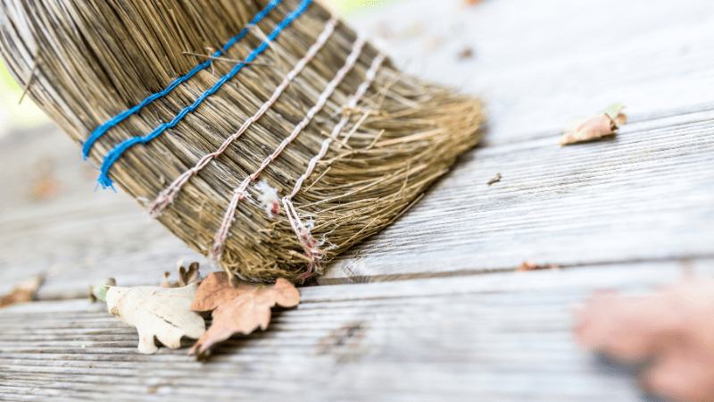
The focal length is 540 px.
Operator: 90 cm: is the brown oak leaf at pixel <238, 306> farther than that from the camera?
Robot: no
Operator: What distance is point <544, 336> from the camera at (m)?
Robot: 0.344 m
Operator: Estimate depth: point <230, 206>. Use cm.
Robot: 44.6 cm
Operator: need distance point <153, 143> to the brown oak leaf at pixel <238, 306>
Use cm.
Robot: 15.3 cm
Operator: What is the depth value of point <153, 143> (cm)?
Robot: 45.0 cm
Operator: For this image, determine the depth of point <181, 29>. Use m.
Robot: 0.510 m
